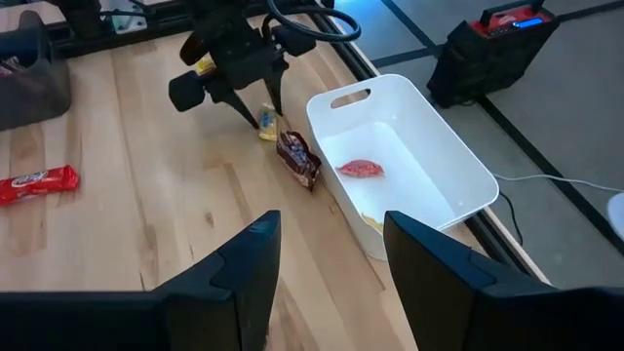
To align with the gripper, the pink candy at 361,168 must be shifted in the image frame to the left.
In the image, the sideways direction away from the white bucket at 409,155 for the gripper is left.
